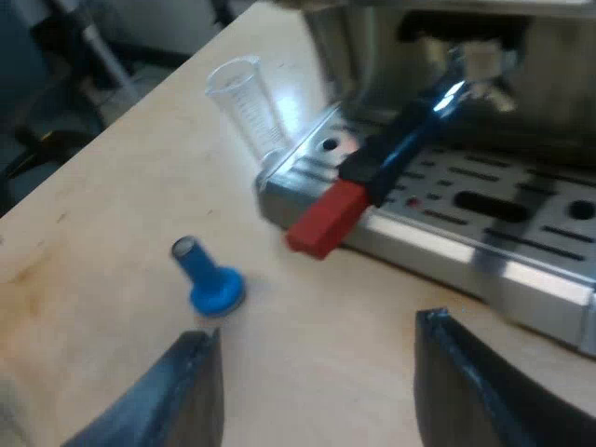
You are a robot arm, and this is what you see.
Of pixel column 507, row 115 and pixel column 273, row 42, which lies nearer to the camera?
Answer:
Pixel column 507, row 115
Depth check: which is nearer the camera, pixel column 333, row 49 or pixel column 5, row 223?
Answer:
Pixel column 333, row 49
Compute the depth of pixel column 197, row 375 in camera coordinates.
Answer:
0.102 metres
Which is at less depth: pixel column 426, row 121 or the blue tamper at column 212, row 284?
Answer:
Pixel column 426, row 121
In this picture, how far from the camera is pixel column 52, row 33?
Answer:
2.592 metres
